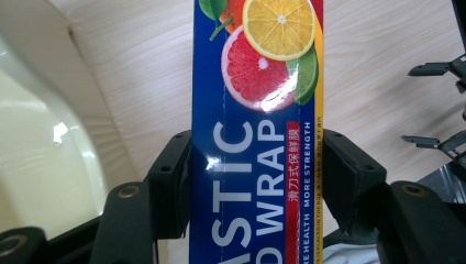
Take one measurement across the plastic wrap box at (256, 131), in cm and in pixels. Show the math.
Physical size ≈ 4.9 cm
Opposite edges: (192, 131), (322, 132)
Size in pixels = √((322 - 192)² + (132 - 131)²) = 130 px
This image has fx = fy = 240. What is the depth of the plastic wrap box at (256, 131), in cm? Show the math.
Distance from the camera = focal length · physical size / size in pixels = 240 · 4.9 / 130 = 9.0 cm
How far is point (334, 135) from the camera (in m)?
0.094
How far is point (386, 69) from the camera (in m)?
0.379
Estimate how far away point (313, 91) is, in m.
0.091
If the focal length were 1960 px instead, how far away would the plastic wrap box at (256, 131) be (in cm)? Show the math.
Distance from the camera = focal length · physical size / size in pixels = 1960 · 4.9 / 130 = 73.9 cm
